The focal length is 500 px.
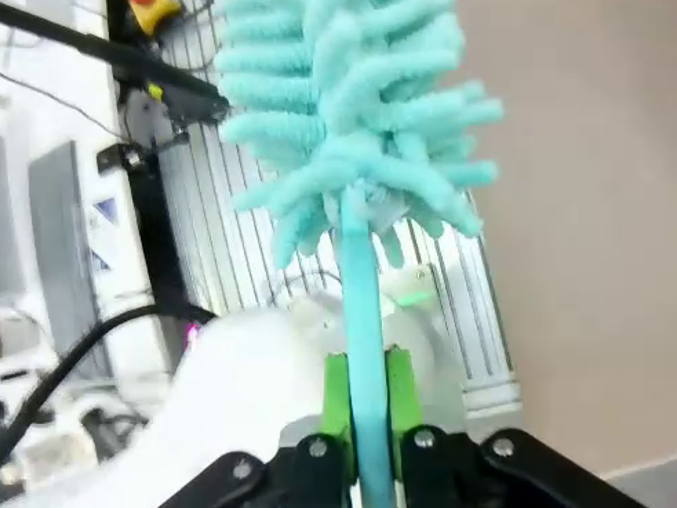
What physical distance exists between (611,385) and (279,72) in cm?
52.5

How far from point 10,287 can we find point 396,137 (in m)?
0.865

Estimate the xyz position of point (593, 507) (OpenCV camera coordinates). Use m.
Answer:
(0.048, 0.048, 0.078)

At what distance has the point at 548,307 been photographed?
0.532 meters

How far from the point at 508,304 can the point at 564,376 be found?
108mm

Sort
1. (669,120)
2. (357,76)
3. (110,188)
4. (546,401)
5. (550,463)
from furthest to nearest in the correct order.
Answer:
(110,188), (546,401), (669,120), (357,76), (550,463)

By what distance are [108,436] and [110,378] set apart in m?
0.103

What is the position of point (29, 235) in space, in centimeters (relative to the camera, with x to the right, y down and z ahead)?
(-56.1, -3.0, 79.5)

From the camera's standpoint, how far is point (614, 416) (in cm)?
49.4

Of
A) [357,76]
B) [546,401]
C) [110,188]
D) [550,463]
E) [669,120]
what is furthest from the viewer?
[110,188]

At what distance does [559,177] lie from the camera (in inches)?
20.32

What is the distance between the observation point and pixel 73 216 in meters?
0.758

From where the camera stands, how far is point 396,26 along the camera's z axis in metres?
0.120

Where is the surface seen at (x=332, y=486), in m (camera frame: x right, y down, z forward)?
(-0.001, 0.047, 0.095)

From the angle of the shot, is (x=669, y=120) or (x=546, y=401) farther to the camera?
(x=546, y=401)

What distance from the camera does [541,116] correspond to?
52.2cm

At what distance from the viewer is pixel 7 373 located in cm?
75.7

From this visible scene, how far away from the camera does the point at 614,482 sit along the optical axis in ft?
1.619

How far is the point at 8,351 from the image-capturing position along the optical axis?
0.719 meters

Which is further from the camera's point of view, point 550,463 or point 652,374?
point 652,374

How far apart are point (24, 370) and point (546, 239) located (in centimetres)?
86.8

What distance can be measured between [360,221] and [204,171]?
0.666m

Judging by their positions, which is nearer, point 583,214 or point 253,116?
point 253,116
